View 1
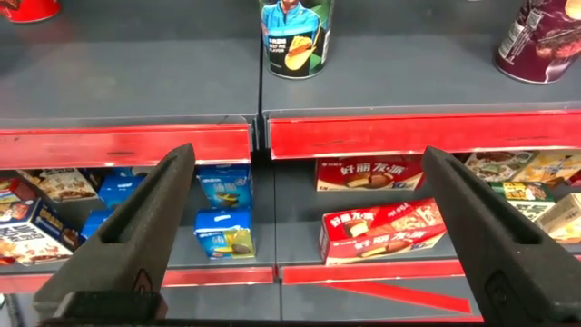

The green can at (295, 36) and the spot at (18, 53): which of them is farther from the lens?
the spot at (18, 53)
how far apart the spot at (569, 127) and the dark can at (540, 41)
3.6 inches
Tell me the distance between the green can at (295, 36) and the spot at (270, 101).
2.6 inches
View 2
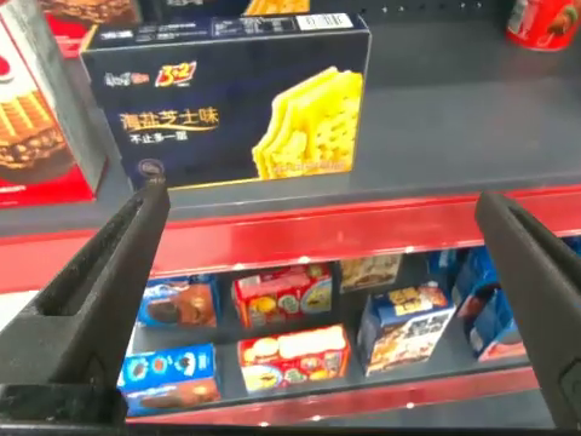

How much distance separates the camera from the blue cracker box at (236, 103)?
9.1 inches
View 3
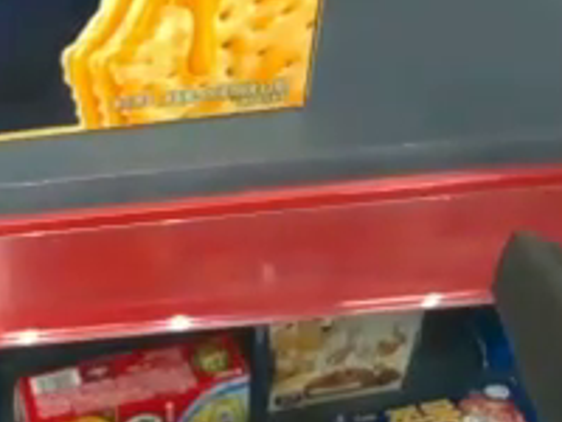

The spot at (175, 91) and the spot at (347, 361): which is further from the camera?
the spot at (347, 361)
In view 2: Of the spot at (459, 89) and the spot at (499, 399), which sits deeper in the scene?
the spot at (499, 399)
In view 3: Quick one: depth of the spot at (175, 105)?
10.4 inches
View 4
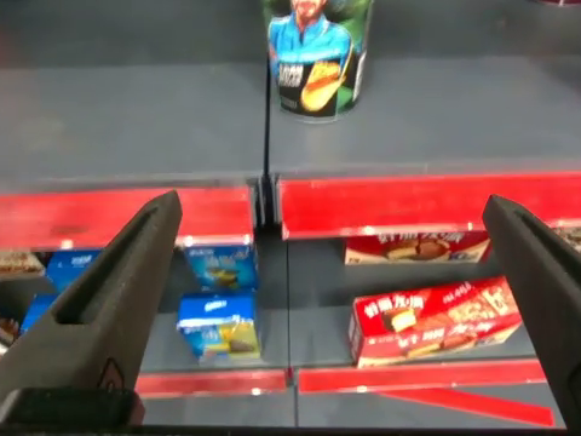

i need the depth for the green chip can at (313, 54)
10.4 inches
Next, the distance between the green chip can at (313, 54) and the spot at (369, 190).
3.9 inches
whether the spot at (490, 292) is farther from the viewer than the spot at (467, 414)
no
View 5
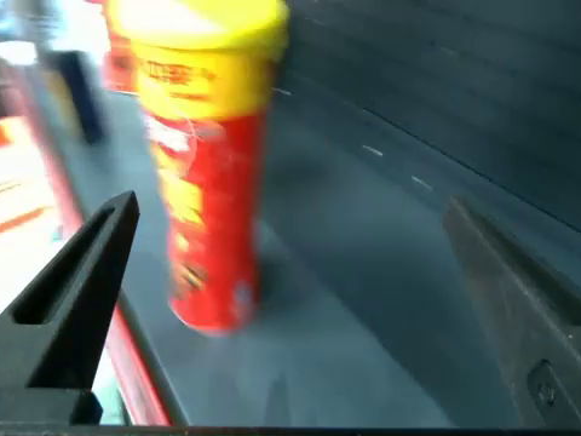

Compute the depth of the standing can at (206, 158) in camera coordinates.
7.8 inches
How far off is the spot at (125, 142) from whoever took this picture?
18.7 inches
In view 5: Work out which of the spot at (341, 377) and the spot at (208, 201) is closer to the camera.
the spot at (208, 201)
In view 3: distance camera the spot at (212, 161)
10.2 inches
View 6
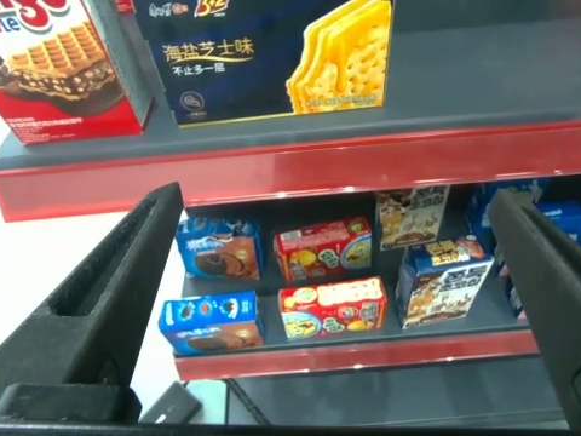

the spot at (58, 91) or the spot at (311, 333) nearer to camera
the spot at (58, 91)
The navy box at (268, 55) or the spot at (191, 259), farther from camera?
the spot at (191, 259)
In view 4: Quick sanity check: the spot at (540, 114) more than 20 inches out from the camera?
no
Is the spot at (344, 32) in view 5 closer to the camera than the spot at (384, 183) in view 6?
no
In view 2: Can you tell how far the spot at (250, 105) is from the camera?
9.2 inches
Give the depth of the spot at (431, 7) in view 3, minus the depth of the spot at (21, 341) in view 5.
9.9 inches
